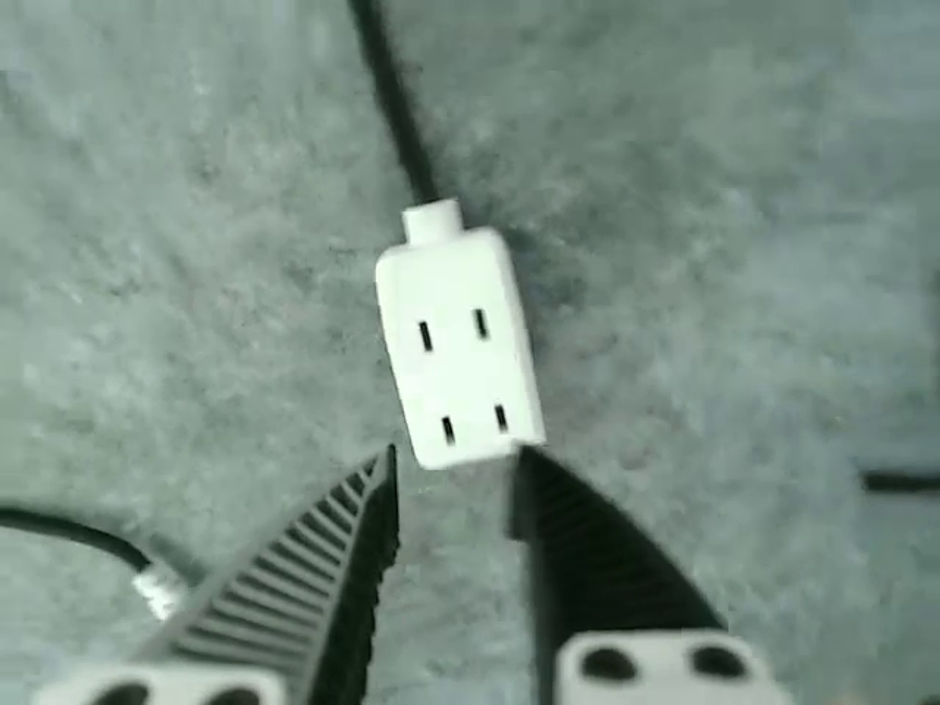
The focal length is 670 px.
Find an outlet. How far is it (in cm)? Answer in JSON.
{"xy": [457, 345], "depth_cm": 13.7}
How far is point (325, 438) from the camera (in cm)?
16.9
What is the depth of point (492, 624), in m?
0.193
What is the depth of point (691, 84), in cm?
12.8
